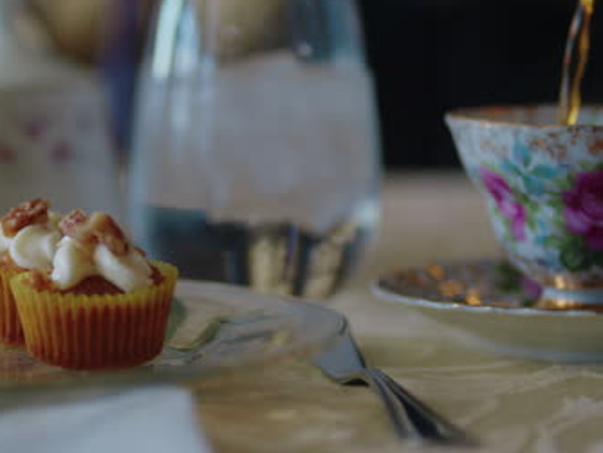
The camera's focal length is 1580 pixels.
[request] What is the length of the walnut piece on frosting seen at (94, 231) at its widest or tallest, whichever is longer? I need it in inches. Leave out the unit.
[reply] 0.8
[request] Do you know how wide the frosted cupcake seen at (94, 298) is? I need it in inches. Leave out the unit.
[reply] 1.8
[request] What's the z-distance of the frosted cupcake seen at (94, 298) from the camera? I need it in inches. Leave out the unit.
[reply] 18.3
